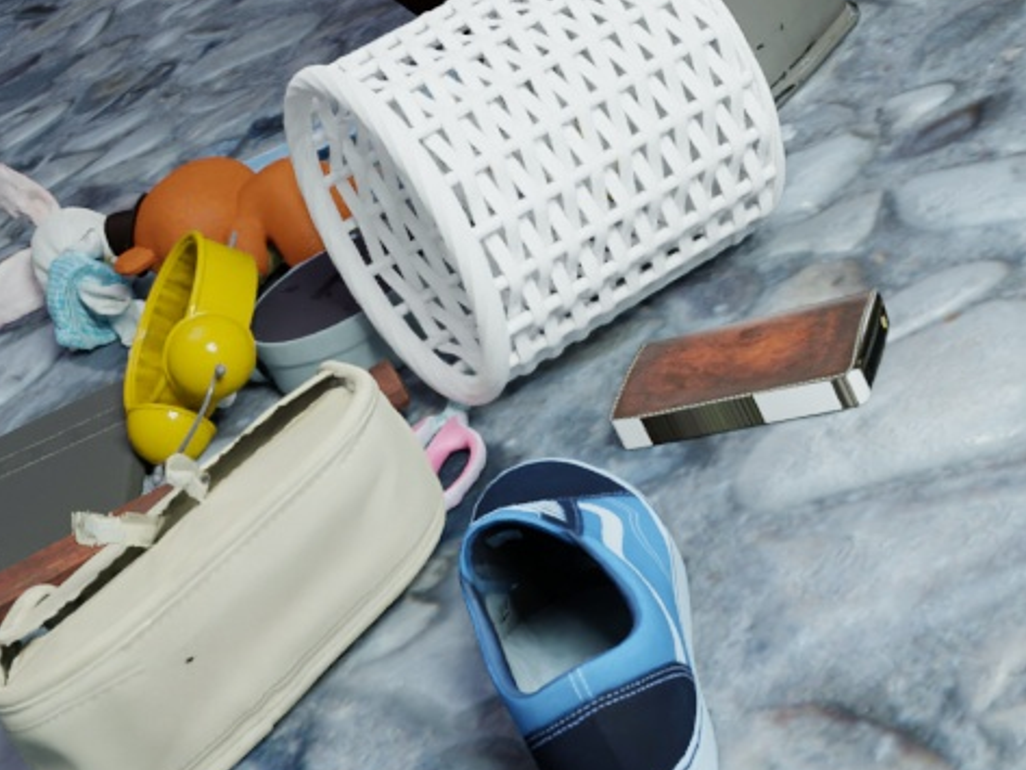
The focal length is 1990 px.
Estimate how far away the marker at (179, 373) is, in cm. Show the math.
Edges: (127, 374), (247, 379)
Actual size parallel to the image plane ≈ 7.5 cm
Apparent size = sqrt((247 - 127)^2 + (379 - 374)^2) = 120 px
Depth = focal length * actual size / apparent size = 1990 * 7.5 / 120 = 124.4 cm
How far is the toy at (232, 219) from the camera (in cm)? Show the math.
Edges: (103, 230), (320, 236)
Actual size parallel to the image plane ≈ 14.3 cm
Apparent size = sqrt((320 - 103)^2 + (236 - 230)^2) = 217 px
Depth = focal length * actual size / apparent size = 1990 * 14.3 / 217 = 131.1 cm
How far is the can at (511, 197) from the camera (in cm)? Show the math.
Edges: (419, 139), (584, 139)
Actual size parallel to the image plane ≈ 9.7 cm
Apparent size = 584 - 419 = 165 px
Depth = focal length * actual size / apparent size = 1990 * 9.7 / 165 = 117.0 cm
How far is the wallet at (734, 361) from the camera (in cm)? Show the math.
Edges: (614, 409), (885, 343)
Actual size parallel to the image plane ≈ 12.9 cm
Apparent size = sqrt((885 - 614)^2 + (409 - 343)^2) = 279 px
Depth = focal length * actual size / apparent size = 1990 * 12.9 / 279 = 92.0 cm
